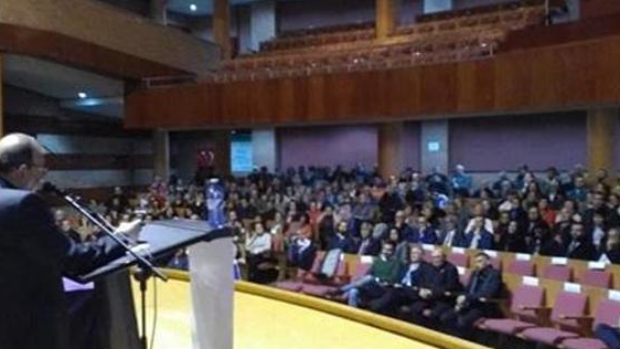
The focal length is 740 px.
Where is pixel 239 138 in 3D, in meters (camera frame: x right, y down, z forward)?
(-1.69, -0.86, 17.70)

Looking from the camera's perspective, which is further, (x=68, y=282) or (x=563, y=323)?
(x=563, y=323)

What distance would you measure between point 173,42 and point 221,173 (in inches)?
109

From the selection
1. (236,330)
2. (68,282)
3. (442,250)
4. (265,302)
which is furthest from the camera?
(442,250)

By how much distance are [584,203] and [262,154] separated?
34.1 ft

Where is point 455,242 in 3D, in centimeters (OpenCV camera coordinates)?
(137, 64, 699)

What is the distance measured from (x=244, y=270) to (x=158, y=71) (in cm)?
780

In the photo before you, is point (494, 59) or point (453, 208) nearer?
point (453, 208)

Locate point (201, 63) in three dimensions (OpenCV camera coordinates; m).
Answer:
(-2.25, -2.30, 15.24)

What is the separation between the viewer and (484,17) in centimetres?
1336

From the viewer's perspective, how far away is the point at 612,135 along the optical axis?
10.5 meters

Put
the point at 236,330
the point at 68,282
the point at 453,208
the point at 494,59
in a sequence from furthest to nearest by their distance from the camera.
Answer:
the point at 494,59 → the point at 453,208 → the point at 236,330 → the point at 68,282

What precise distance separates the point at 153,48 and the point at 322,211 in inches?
266

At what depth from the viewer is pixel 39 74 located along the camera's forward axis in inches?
490

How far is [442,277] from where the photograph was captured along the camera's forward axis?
17.8 ft

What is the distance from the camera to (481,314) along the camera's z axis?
506 cm

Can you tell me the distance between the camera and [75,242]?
1857 millimetres

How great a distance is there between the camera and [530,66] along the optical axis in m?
9.69

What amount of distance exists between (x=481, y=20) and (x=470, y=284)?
9.12m

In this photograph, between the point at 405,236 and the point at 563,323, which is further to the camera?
the point at 405,236

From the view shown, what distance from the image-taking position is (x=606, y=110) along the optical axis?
10.5 meters

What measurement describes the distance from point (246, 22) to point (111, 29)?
19.5 ft

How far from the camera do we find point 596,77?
8999 millimetres
